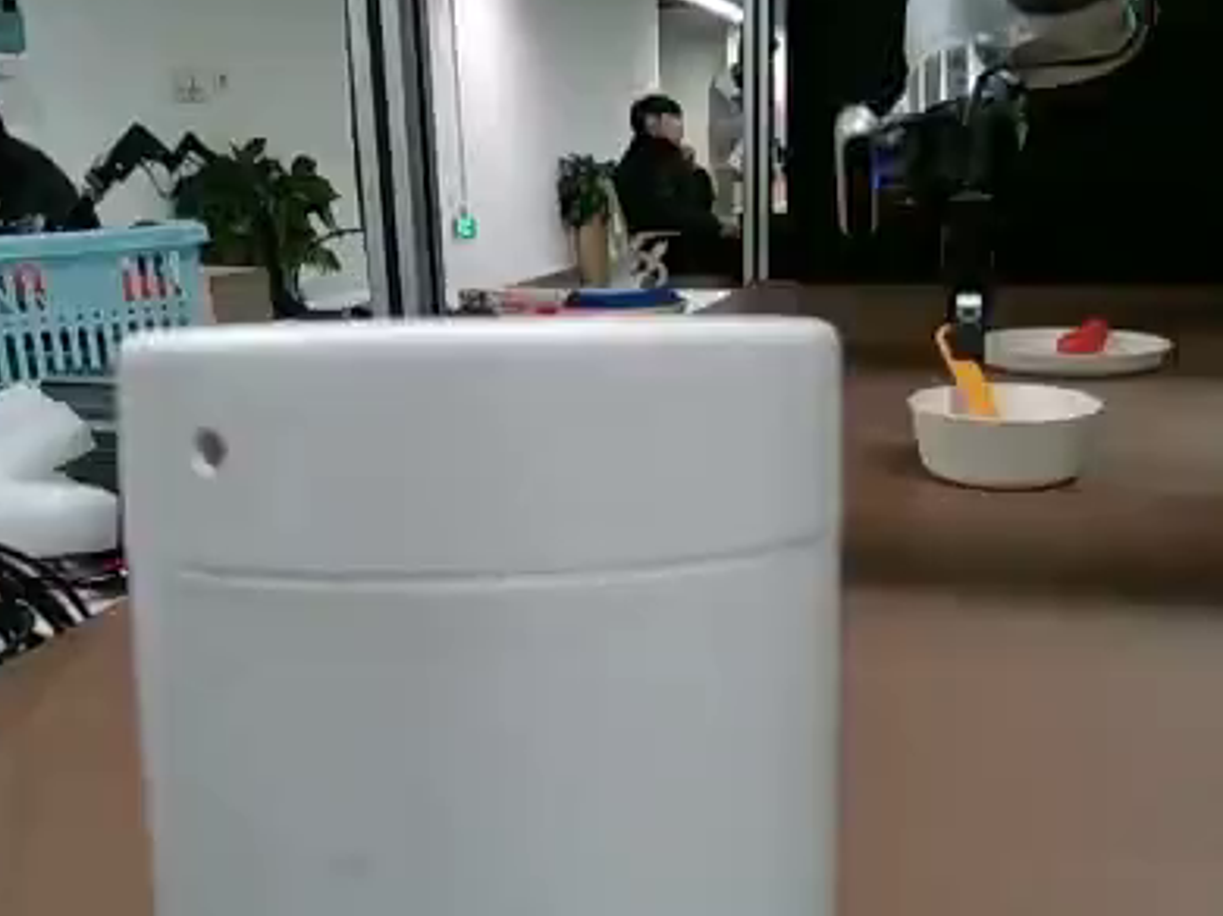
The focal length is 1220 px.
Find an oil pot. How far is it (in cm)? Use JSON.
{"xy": [481, 716], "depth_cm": 8.3}
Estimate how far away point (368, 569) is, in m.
0.081
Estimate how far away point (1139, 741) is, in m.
0.429
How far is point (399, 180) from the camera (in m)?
0.804
